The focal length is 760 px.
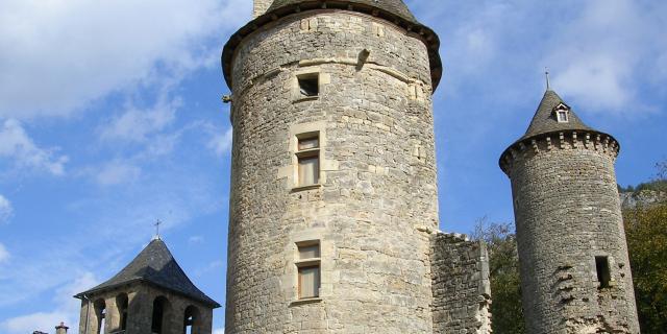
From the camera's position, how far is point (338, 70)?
14469 mm

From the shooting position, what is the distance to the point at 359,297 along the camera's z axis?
12828mm

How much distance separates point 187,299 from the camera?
28.9 m

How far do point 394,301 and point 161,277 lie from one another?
17358mm

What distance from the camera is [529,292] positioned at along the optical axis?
24.3 meters

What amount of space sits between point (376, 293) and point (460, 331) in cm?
170

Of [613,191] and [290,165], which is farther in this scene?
[613,191]

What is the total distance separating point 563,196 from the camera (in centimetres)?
2403

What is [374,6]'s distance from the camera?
1501 cm

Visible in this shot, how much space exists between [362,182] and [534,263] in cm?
1243

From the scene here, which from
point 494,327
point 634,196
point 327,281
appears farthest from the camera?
point 634,196

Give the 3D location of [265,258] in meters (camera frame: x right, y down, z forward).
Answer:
(-1.22, 1.63, 13.55)

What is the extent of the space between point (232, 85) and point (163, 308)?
14.7m

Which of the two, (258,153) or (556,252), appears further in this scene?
(556,252)

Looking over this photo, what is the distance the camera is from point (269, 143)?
14.4 m

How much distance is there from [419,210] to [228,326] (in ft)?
13.6

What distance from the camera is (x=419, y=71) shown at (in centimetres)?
1559

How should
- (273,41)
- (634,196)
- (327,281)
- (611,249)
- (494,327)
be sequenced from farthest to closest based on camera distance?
(634,196) → (494,327) → (611,249) → (273,41) → (327,281)

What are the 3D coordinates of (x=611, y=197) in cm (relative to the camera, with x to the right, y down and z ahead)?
(886, 98, 2414)

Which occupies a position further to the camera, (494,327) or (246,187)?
(494,327)

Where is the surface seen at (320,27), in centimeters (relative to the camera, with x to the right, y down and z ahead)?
(-26, -273, 1486)

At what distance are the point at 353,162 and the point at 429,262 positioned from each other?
234cm

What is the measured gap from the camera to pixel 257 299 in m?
13.4
